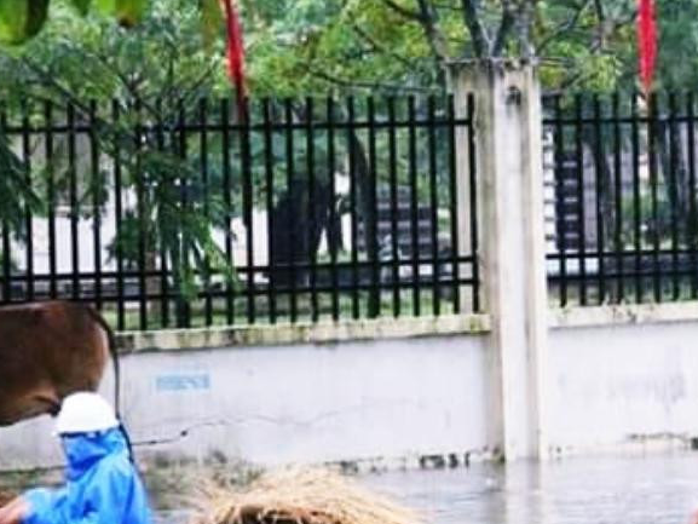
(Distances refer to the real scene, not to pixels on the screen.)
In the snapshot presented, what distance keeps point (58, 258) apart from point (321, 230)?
89.2 inches

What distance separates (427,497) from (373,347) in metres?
2.55

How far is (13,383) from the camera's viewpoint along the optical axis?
2508cm

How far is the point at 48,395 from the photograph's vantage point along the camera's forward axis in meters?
25.2

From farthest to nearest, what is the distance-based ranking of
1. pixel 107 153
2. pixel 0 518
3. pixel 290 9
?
1. pixel 290 9
2. pixel 107 153
3. pixel 0 518

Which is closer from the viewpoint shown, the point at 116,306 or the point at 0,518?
the point at 0,518

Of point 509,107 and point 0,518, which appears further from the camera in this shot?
point 509,107

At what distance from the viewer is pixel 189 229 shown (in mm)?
26438

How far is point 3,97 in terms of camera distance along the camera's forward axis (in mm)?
26399

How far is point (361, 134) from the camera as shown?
36.4m

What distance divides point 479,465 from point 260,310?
246 centimetres

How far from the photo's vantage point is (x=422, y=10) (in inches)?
1396

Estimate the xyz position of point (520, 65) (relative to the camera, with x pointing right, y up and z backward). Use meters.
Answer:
(1.42, 1.62, -28.75)

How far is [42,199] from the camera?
88.9 feet

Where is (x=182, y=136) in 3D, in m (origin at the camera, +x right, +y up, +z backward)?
(-1.30, 0.98, -27.00)

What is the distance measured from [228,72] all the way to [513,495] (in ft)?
36.0

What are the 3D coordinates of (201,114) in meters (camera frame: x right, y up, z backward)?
(-1.15, 1.15, -26.94)

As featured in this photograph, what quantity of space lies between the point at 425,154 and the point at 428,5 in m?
3.31

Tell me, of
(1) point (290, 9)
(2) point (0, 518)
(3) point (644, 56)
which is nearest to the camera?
(2) point (0, 518)

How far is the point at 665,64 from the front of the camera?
150ft

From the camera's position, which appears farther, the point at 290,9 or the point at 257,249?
the point at 290,9

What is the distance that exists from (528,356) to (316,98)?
8376 mm

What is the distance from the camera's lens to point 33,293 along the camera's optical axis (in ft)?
89.3
